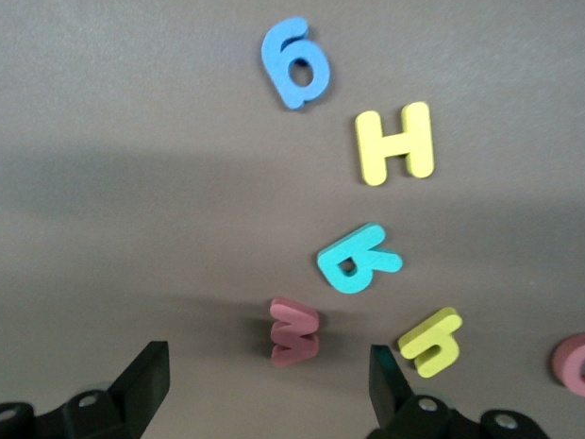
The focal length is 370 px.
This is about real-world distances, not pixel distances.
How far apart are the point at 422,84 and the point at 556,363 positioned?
0.504 feet

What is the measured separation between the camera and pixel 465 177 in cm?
16.6

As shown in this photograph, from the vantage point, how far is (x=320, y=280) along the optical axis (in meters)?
0.182

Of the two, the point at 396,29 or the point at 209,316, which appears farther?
the point at 209,316

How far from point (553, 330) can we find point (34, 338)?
10.85 inches

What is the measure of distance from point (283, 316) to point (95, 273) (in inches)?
3.95

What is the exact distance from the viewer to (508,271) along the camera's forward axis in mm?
175

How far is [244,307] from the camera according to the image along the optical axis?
188 millimetres

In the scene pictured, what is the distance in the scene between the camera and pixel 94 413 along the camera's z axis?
99 millimetres

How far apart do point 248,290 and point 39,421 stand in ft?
0.326

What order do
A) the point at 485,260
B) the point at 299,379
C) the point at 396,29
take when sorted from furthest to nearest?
the point at 299,379
the point at 485,260
the point at 396,29

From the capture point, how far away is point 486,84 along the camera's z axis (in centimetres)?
15.6

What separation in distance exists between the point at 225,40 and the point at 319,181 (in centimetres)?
7.4

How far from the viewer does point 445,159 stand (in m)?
0.165

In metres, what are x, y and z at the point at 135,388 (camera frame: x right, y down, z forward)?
(-0.052, 0.056, 0.119)

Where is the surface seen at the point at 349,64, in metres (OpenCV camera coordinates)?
(0.024, -0.066, 0.158)

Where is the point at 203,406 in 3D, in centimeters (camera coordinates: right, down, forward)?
(-5.1, 10.6, 20.5)

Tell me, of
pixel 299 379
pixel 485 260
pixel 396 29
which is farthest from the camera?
pixel 299 379

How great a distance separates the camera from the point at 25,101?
0.555 feet

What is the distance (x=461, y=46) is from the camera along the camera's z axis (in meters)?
0.153

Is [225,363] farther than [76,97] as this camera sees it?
Yes

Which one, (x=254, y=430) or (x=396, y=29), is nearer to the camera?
(x=396, y=29)

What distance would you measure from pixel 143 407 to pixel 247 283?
0.242 ft
